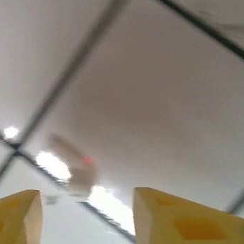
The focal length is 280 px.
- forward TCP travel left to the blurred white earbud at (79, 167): 4.1 centimetres.
